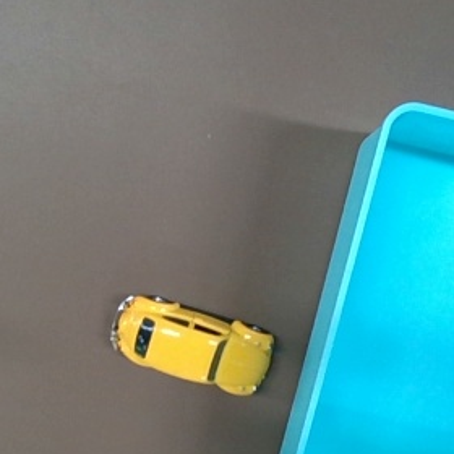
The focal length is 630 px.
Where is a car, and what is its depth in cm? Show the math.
Location: (190, 347)
Edges: (114, 321), (268, 367)
Apparent size = √((268 - 114)² + (367 - 321)²) = 161 px
Physical size ≈ 10.8 cm
Depth = focal length · physical size / apparent size = 630 · 10.8 / 161 = 42.3 cm
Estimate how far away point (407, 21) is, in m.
0.39
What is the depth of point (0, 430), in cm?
45.7
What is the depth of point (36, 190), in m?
0.42
